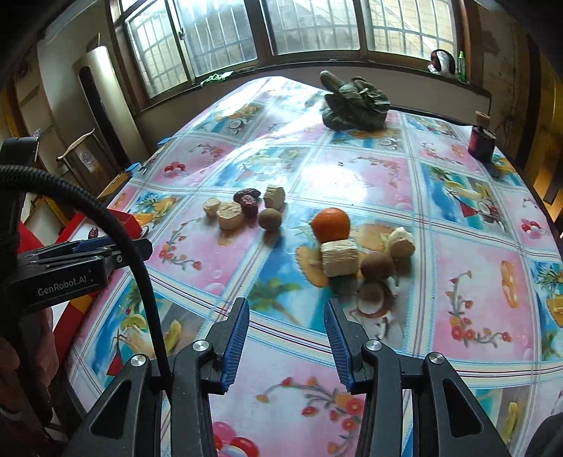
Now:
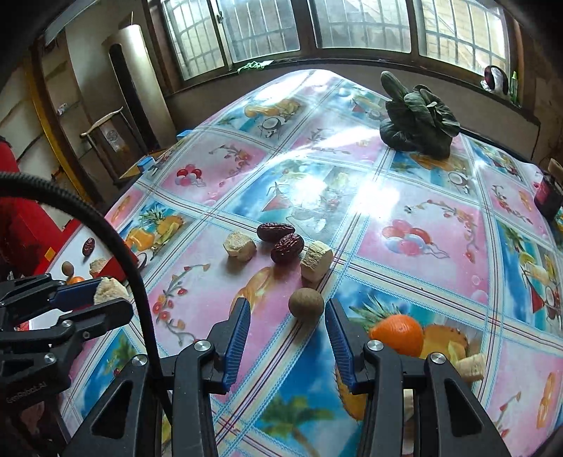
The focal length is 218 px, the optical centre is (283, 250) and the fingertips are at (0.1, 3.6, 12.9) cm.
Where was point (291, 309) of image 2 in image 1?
[260, 222]
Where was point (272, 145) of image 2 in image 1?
[238, 139]
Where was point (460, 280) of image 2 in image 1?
[385, 198]
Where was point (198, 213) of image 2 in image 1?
[187, 192]
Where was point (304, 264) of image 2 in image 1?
[265, 197]
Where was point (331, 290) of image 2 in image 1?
[286, 214]
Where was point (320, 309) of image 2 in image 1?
[278, 219]
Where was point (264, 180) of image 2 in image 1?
[234, 163]
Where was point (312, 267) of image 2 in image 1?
[271, 197]
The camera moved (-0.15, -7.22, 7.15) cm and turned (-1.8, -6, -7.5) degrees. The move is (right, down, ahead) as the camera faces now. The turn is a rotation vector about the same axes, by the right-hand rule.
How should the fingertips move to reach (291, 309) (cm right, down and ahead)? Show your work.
In image 1: (260, 222)
Lens distortion: small
Without the rotation = (260, 222) rotated by (1.8, 6, 7.5) degrees = (287, 214)
Parallax in y = 214 − 309 = -95 px
Pixels from centre = 214 − 250 = -36 px
Depth = (focal length × move down − pixels from centre × move ahead) / parallax = (218 × (-7.22) − (-36) × 7.15) / (-95) = (-1573.96 − (-257.4)) / (-95) = -1316.56 / (-95) = 13.9 cm
Right of the camera ≈ 0.6 cm
Down from the camera ≈ 3.9 cm
Offset = (right, down, depth) − fingertips = (0.6, 3.9, 13.9) − (0.1, 3.6, 12.9) = (0.5, 0.3, 1.0) cm
Would the fingertips close on that exact spot? maybe
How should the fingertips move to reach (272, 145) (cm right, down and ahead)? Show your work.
In image 1: (238, 139)
Lens distortion: too large to triangulate
Estimated depth ≈ 30.2 cm
Right of the camera ≈ -1.7 cm
Down from the camera ≈ -16.0 cm
Offset = (right, down, depth) − fingertips = (-1.7, -16.0, 30.2) − (0.1, 3.6, 12.9) = (-1.8, -19.6, 17.3) cm
Would the fingertips close on that exact spot? no
